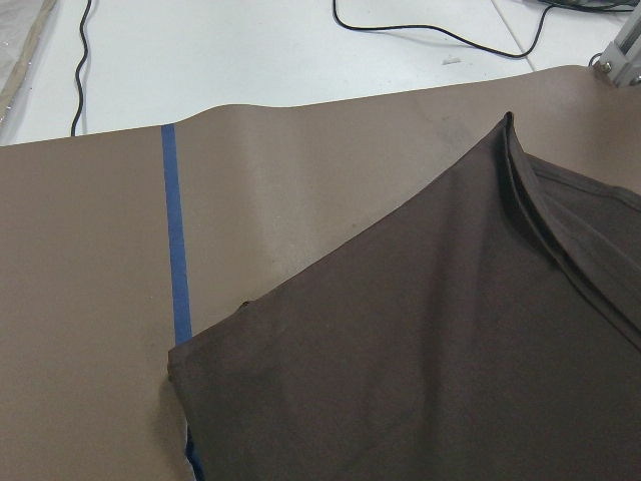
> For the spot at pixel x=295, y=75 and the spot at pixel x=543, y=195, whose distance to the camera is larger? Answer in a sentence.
In this photo, of the spot at pixel x=295, y=75 and the spot at pixel x=543, y=195, the more distant one is the spot at pixel x=295, y=75.
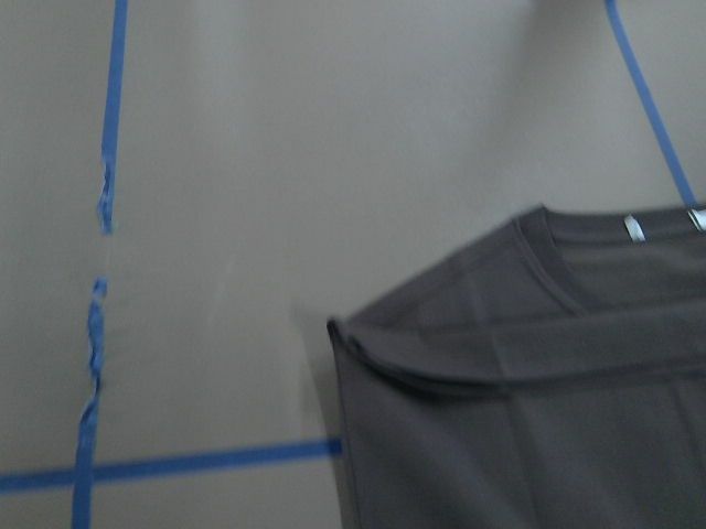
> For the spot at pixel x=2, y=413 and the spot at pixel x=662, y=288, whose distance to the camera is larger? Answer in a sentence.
In this photo, of the spot at pixel x=2, y=413 and the spot at pixel x=662, y=288, the more distant one is the spot at pixel x=662, y=288.
